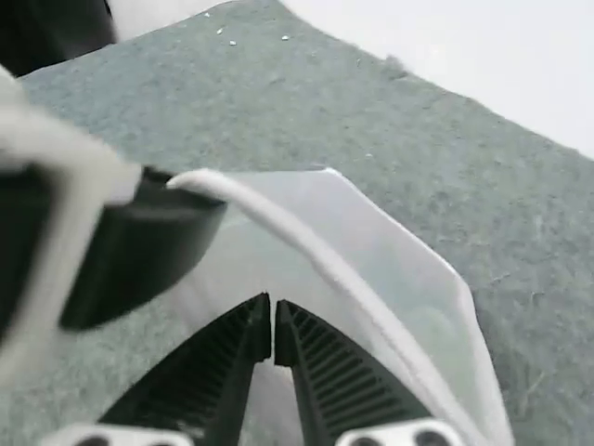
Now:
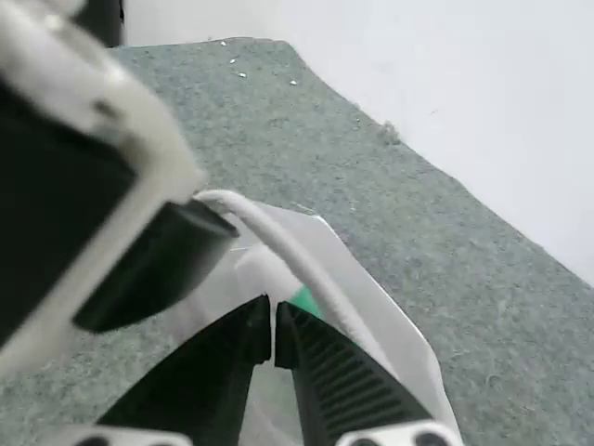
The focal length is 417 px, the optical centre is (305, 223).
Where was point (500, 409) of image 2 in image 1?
[548, 324]
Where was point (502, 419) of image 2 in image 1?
[551, 333]
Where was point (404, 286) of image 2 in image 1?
[431, 222]
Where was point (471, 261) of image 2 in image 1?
[499, 182]
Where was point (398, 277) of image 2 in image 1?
[425, 214]
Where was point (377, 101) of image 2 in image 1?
[375, 35]
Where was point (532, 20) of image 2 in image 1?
out of view
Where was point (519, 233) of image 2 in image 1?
[548, 141]
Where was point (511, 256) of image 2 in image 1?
[542, 167]
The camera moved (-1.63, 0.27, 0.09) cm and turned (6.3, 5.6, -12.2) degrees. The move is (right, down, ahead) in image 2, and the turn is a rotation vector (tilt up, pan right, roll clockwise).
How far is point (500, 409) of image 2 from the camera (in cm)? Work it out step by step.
Match in image 1: (548, 324)
Lens distortion: small
Without the rotation = (548, 324) rotated by (-6.3, -5.6, 12.2) degrees = (474, 413)
Parallax in x = 474 - 500 = -26 px
Pixels from centre = 474 - 305 = 169 px
Depth = (focal length · move right - pixels from centre · move ahead) / parallax = (417 · (-1.63) - 169 · 0.09) / (-26) = (-679.71 - 15.21) / (-26) = -694.92 / (-26) = 26.7 cm
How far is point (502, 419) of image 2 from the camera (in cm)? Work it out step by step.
Match in image 1: (551, 333)
Lens distortion: small
Without the rotation = (551, 333) rotated by (-6.3, -5.6, 12.2) degrees = (475, 422)
Parallax in x = 475 - 502 = -27 px
Pixels from centre = 475 - 305 = 170 px
Depth = (focal length · move right - pixels from centre · move ahead) / parallax = (417 · (-1.63) - 170 · 0.09) / (-27) = (-679.71 - 15.3) / (-27) = -695.01 / (-27) = 25.7 cm
